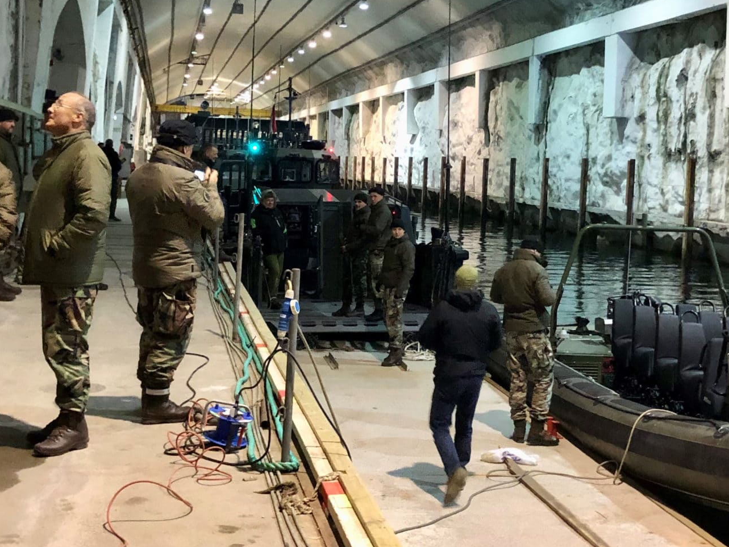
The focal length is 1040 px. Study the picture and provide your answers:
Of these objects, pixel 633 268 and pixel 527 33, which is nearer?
pixel 633 268

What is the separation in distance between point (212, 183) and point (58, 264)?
1158 millimetres

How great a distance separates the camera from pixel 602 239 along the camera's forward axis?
2849 centimetres

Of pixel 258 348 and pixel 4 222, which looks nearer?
pixel 4 222

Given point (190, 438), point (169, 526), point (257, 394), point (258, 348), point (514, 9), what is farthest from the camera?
point (514, 9)

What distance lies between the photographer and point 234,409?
546 cm

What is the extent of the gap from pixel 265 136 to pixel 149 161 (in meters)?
13.5

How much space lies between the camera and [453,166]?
38744 millimetres

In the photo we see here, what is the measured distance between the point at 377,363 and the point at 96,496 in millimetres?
6674

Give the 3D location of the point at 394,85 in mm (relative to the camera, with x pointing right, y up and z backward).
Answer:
(1293, 7995, -44395)

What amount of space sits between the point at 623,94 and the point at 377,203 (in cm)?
1442

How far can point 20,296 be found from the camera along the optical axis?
376 inches

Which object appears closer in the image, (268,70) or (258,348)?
(258,348)

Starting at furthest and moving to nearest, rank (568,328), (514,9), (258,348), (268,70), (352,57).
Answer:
1. (268,70)
2. (352,57)
3. (514,9)
4. (568,328)
5. (258,348)

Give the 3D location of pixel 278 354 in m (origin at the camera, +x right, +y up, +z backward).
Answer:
(-0.68, -0.65, -8.38)

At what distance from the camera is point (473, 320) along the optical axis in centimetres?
647

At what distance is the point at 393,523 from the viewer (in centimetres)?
633

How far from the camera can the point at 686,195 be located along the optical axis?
825 inches

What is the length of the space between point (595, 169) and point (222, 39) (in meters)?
22.5

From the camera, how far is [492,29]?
107ft

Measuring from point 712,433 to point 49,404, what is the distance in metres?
3.98

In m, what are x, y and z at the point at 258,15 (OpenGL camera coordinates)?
(-3.92, 9.62, -38.99)

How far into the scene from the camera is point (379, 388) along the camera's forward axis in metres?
9.86
